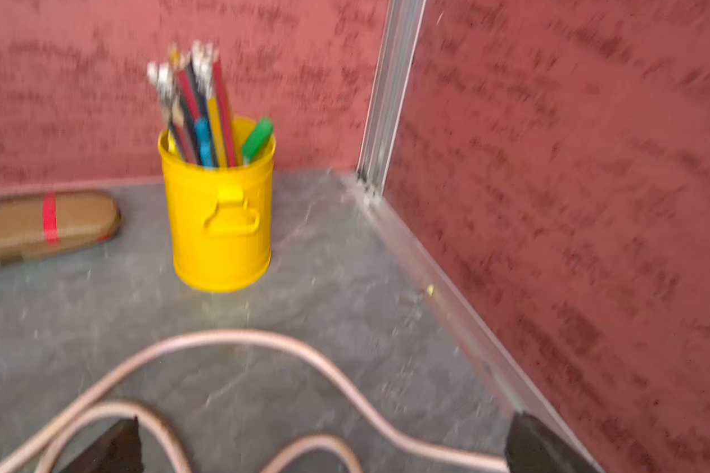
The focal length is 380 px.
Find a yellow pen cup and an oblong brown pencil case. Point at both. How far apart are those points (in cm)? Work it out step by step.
Yellow pen cup: pixel (221, 222), depth ≈ 29.6 cm
Oblong brown pencil case: pixel (9, 231), depth ≈ 32.0 cm
Difference in the image plane ≈ 18.6 cm
Depth difference = 32.0 - 29.6 = 2.4 cm
Straight-line distance = √(difference in the image plane² + depth difference²) = √(18.6² + 2.4²) = 18.8 cm
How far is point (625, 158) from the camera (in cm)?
26.9
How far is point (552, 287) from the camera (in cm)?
33.2
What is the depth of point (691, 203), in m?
0.236
